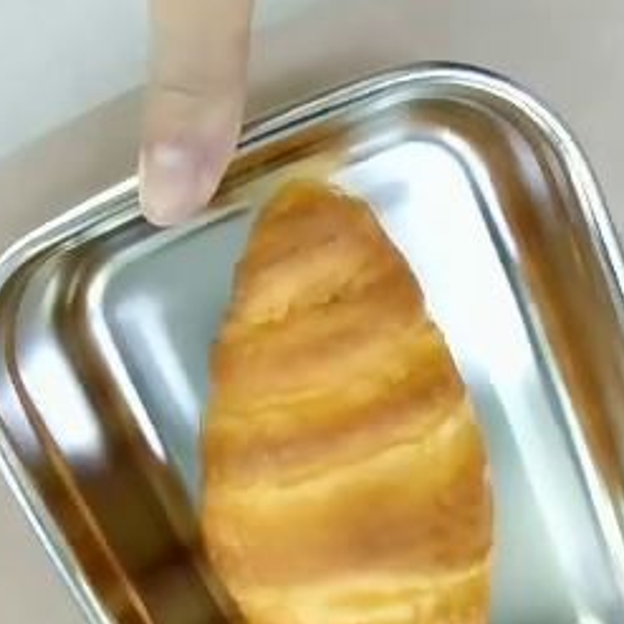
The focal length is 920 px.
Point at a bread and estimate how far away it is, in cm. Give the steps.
Position in the image: (342, 448)
Edges: (202, 461), (487, 469)
Apparent span = √((487 - 202)² + (469 - 461)²) = 285 px
Physical span ≈ 6.2 cm
Distance = focal length × physical span / apparent span = 920 × 6.2 / 285 = 20.0 cm
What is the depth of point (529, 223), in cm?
20.4
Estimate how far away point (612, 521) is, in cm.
23.6
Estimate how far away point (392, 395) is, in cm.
18.5
